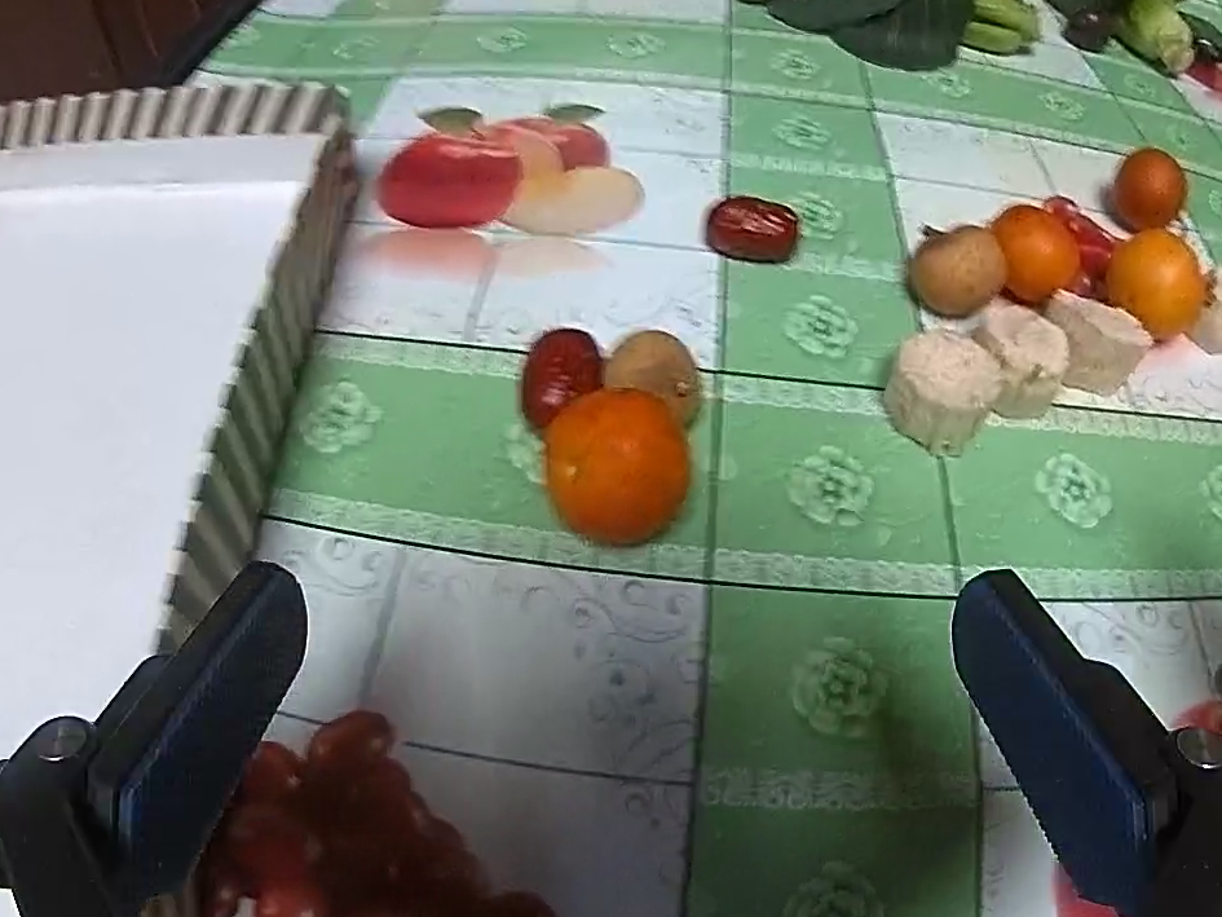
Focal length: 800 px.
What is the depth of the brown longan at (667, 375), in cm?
18.4
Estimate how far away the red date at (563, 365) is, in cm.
19.6
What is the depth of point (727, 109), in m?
0.29
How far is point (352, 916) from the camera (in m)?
0.12
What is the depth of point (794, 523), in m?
0.18
